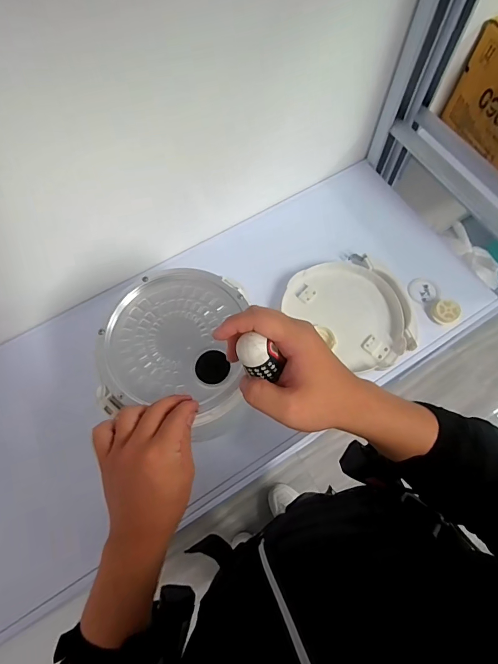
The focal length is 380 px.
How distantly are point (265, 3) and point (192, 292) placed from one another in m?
0.490

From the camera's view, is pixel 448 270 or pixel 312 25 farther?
pixel 448 270

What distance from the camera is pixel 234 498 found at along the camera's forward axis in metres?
1.388

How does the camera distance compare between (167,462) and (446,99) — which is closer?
(167,462)

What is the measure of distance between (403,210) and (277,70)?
0.363 metres

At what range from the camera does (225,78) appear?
0.663m

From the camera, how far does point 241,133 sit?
71.9 cm

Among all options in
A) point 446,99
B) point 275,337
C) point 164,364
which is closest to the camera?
point 275,337

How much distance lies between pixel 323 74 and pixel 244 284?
1.330 ft

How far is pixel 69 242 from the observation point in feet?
2.286

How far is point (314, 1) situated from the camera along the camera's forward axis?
0.578m

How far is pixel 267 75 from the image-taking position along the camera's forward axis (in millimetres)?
665

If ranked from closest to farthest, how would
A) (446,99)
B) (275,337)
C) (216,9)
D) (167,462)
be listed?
(275,337) → (167,462) → (216,9) → (446,99)

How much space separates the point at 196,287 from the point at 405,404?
0.282m

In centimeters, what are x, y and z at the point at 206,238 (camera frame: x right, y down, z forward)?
(-8.6, -19.0, 78.0)

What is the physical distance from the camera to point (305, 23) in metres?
0.602

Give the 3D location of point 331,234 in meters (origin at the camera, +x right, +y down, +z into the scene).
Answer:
(0.178, -0.210, 0.820)

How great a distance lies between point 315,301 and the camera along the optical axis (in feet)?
2.242

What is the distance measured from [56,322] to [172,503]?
44.1 cm

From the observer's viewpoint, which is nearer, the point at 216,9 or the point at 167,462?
the point at 167,462

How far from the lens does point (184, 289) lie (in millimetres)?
492

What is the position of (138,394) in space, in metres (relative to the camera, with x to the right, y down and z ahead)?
(-0.129, 0.073, 0.452)

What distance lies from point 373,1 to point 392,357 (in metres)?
0.548
